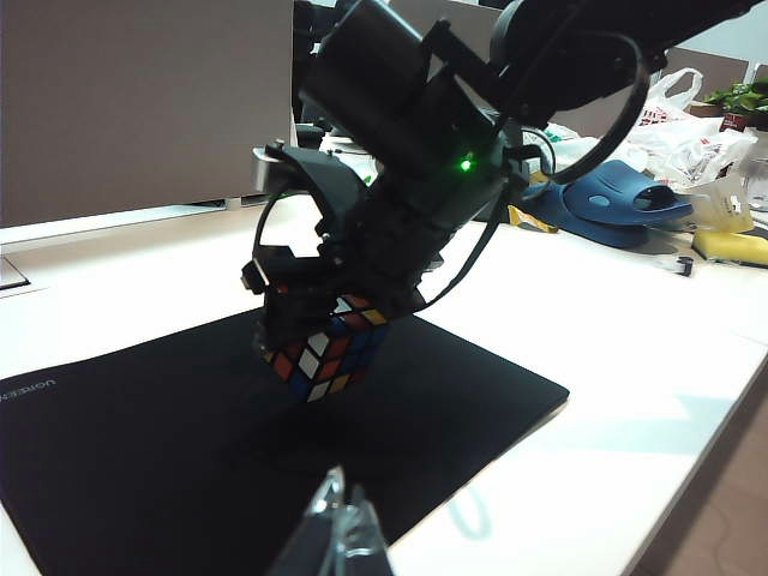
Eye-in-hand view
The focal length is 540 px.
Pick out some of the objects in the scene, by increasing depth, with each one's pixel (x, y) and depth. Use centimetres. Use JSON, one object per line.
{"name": "black desk mat", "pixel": [181, 453], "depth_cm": 34.5}
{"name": "gray partition panel", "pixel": [108, 106], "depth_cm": 65.9}
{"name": "yellow object", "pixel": [711, 244], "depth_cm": 83.0}
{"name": "white plastic bag", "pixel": [693, 151], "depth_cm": 97.8}

